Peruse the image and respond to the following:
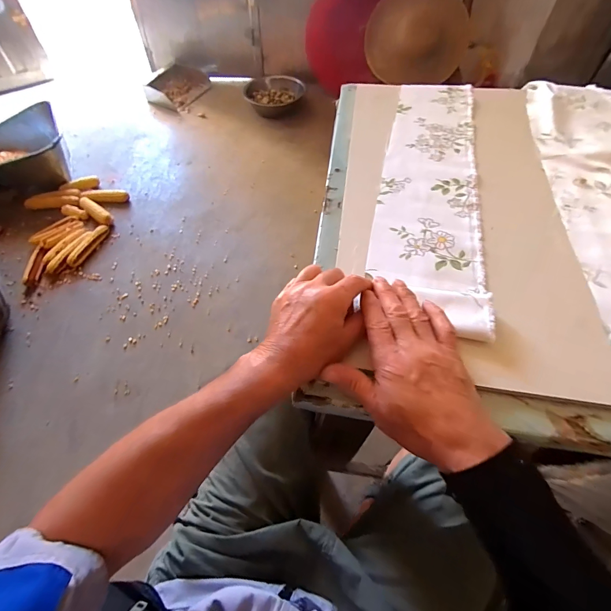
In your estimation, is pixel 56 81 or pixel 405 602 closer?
pixel 405 602

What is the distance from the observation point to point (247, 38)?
175.8 centimetres

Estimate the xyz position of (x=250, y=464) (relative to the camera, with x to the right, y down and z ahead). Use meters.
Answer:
(-0.071, 0.198, 0.451)

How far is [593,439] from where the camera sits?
32.8 cm

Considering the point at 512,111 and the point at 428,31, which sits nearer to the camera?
the point at 512,111

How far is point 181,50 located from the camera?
5.636 feet

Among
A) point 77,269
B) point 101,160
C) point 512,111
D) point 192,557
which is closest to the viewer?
point 192,557

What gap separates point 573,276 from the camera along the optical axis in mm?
410

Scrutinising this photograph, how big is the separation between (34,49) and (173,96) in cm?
68.4

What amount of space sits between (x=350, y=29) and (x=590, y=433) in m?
1.82

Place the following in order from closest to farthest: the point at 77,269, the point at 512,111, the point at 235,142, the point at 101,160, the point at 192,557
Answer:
the point at 192,557
the point at 512,111
the point at 77,269
the point at 101,160
the point at 235,142

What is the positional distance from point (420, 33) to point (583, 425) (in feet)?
4.71

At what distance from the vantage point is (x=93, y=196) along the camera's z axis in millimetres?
1297

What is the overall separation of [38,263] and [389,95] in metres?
1.21

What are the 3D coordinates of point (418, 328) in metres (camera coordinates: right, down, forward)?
(0.104, 0.020, 0.335)

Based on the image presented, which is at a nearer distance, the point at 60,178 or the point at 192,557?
the point at 192,557

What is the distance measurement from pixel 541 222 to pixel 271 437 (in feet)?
1.47

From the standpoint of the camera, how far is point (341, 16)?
1.49 m

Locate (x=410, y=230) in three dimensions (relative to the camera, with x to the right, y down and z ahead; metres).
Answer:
(0.133, -0.098, 0.448)

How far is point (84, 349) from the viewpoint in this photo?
1.04m

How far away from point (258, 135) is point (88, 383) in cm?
136.1

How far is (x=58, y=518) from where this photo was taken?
0.891ft

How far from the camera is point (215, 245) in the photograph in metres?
1.28
